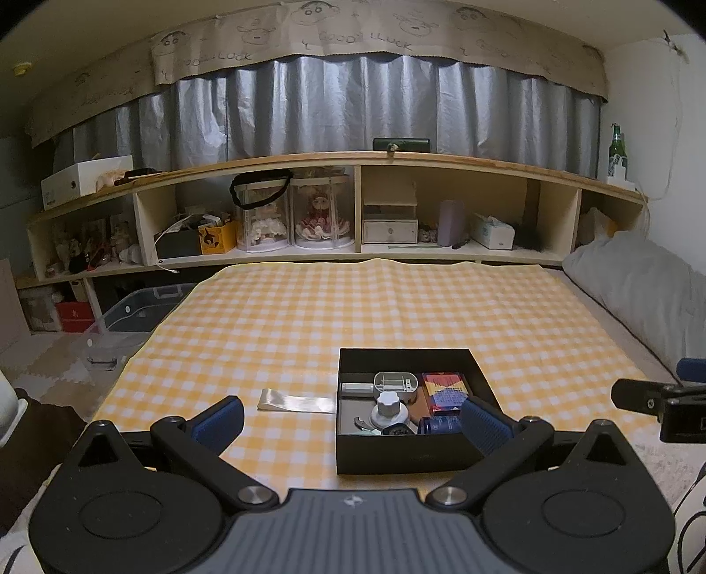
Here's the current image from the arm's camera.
By what amount is the long wooden shelf seen at 353,159 deeper than the grey oval case seen at 395,382? I need it in inches.
11.8 inches
Give me the range from the camera to the white knobbed cap seen at 388,409. I need it in inches.
16.1 inches
distance the long wooden shelf seen at 353,159 and the red-and-blue patterned carton seen at 444,391
I need it in inches.
24.6 inches
Report the depth value at the point at 429,89. I need it in inches.
36.5 inches
In this picture, how far from the camera is the yellow-and-white checked cloth seen at 397,309? I need it in inches.
27.1 inches
What's the depth to the black box seen at 397,455? I need it in inches.
13.1 inches
